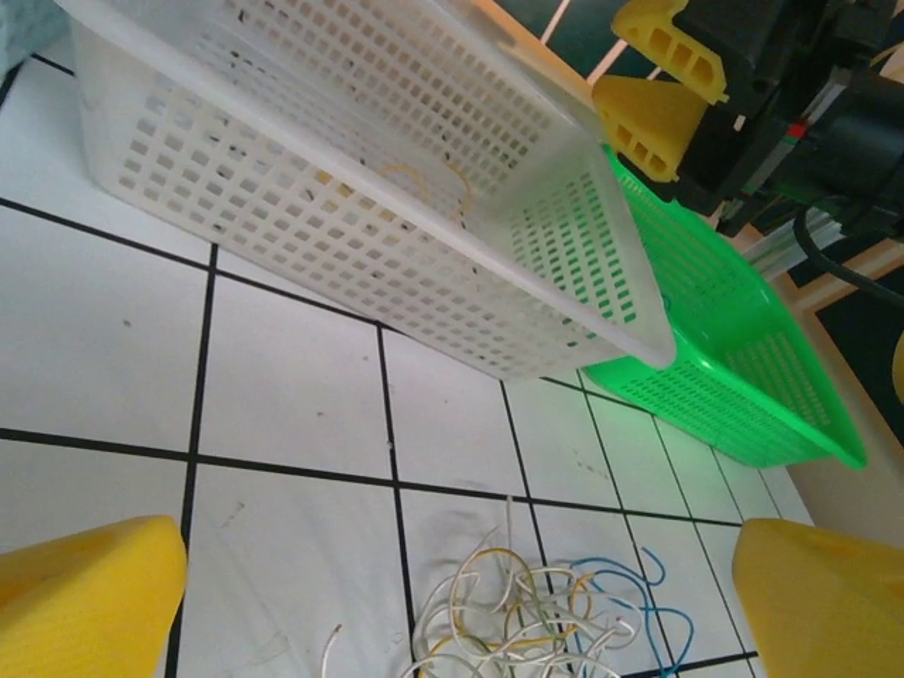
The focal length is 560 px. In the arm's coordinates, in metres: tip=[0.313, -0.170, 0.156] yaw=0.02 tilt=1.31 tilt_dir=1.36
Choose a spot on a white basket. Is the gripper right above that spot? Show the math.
White basket: at (406, 208)
Spot straight below the gripper: below the picture
Gap right in the picture ≈ 0.005 m
Gap up in the picture ≈ 0.150 m
Picture right, in the arm's axes = (cos(yaw), sin(yaw)) = (cos(0.02), sin(0.02)) = (1.000, 0.020)
Picture up, in the arm's axes = (-sin(yaw), cos(yaw)) = (-0.020, 1.000)
Move = gap right · picture right + gap up · picture up = 0.005 · (1.000, 0.020) + 0.150 · (-0.020, 1.000) = (0.002, 0.150) m
New position = tip + move = (0.313, -0.170) + (0.002, 0.150) = (0.315, -0.020) m
Distance to move = √(0.002² + 0.150²) = 0.150 m
Lined up (within 0.02 m)? 0.150 ≥ 0.02, so no
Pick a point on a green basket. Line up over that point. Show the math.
Green basket: at (745, 387)
Spot straight below the gripper: below the picture
Gap right in the picture ≈ 0.313 m
Gap up in the picture ≈ 0.222 m
Picture right, in the arm's axes = (cos(yaw), sin(yaw)) = (cos(0.02), sin(0.02)) = (1.000, 0.020)
Picture up, in the arm's axes = (-sin(yaw), cos(yaw)) = (-0.020, 1.000)
Move = gap right · picture right + gap up · picture up = 0.313 · (1.000, 0.020) + 0.222 · (-0.020, 1.000) = (0.309, 0.228) m
New position = tip + move = (0.313, -0.170) + (0.309, 0.228) = (0.622, 0.058) m
Distance to move = √(0.309² + 0.228²) = 0.384 m
Already lined up (within 0.02 m)? 0.384 ≥ 0.02, so no
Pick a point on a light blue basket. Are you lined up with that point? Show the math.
Light blue basket: at (30, 21)
Spot straight below the gripper: below the picture
Gap right in the picture ≈ -0.158 m
Gap up in the picture ≈ 0.248 m
Picture right, in the arm's axes = (cos(yaw), sin(yaw)) = (cos(0.02), sin(0.02)) = (1.000, 0.020)
Picture up, in the arm's axes = (-sin(yaw), cos(yaw)) = (-0.020, 1.000)
Move = gap right · picture right + gap up · picture up = -0.158 · (1.000, 0.020) + 0.248 · (-0.020, 1.000) = (-0.163, 0.245) m
New position = tip + move = (0.313, -0.170) + (-0.163, 0.245) = (0.150, 0.075) m
Distance to move = √((-0.163)² + 0.245²) = 0.294 m
Lined up (within 0.02 m)? 0.294 ≥ 0.02, so no
